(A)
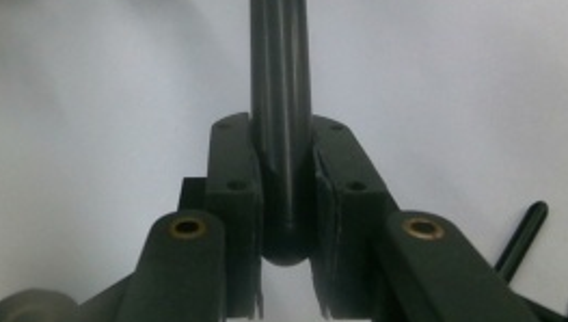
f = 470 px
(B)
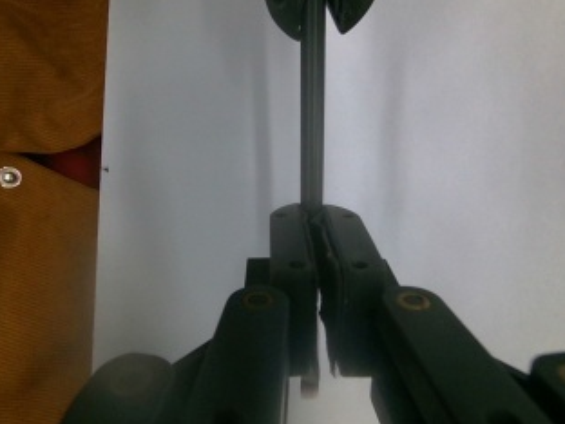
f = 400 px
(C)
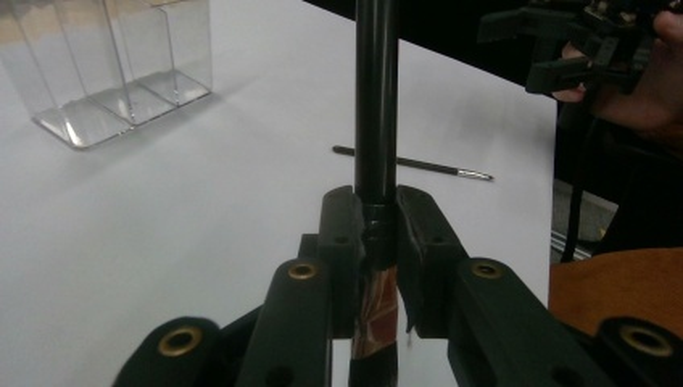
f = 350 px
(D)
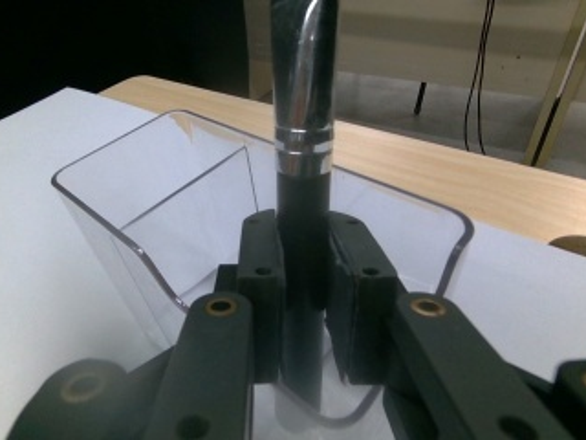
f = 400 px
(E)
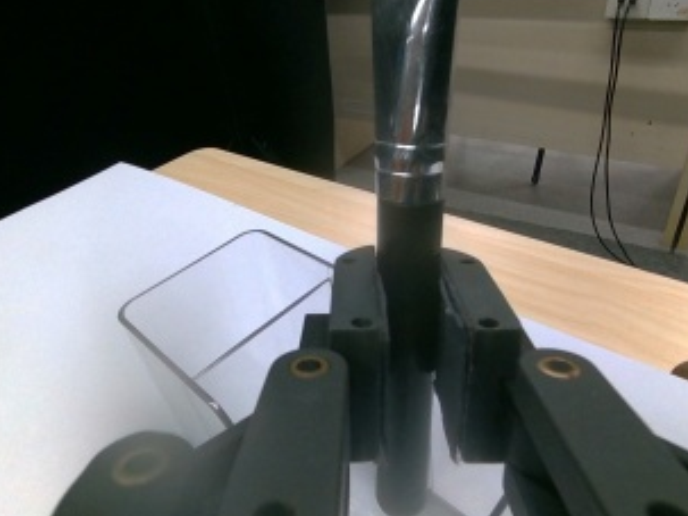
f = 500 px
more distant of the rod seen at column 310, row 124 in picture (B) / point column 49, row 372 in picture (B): point column 49, row 372 in picture (B)
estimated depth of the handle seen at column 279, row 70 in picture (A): 0.090 m
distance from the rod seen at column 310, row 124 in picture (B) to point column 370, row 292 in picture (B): 0.039 m
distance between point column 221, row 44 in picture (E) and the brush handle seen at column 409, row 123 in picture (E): 1.022 m
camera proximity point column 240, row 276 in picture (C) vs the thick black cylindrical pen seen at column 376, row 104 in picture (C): the thick black cylindrical pen seen at column 376, row 104 in picture (C)
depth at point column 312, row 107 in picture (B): 0.086 m
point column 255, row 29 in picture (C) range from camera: 0.439 m
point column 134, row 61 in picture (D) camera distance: 0.910 m
